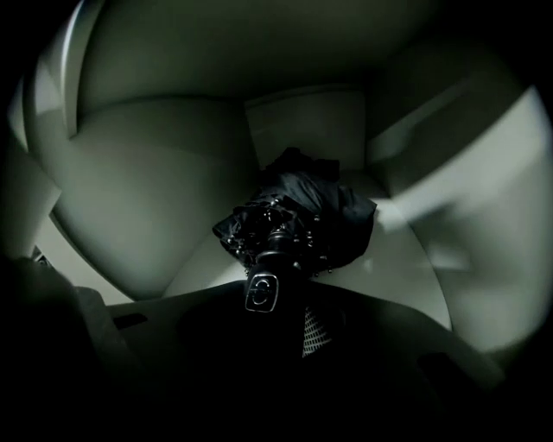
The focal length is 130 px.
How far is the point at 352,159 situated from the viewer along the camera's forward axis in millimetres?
286

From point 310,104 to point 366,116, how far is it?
0.434 feet

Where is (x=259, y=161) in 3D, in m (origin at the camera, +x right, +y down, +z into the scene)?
(-0.047, -0.164, 0.347)

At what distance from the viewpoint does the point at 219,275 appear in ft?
0.417

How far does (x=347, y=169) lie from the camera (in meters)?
0.303

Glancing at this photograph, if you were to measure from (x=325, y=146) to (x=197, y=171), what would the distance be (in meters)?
0.285

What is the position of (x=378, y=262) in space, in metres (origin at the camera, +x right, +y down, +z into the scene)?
(0.098, 0.042, 0.103)

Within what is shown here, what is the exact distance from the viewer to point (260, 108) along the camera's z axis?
263 mm

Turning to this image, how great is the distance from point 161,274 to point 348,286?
19.8 cm

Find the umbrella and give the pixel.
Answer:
[298, 220]

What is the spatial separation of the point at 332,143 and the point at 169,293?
410 millimetres

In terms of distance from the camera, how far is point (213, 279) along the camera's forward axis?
0.125m

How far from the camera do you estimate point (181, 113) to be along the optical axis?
126 millimetres

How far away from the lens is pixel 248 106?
26.4 cm

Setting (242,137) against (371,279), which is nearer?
(371,279)

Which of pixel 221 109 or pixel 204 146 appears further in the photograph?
pixel 221 109

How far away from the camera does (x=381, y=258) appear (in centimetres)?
10.5
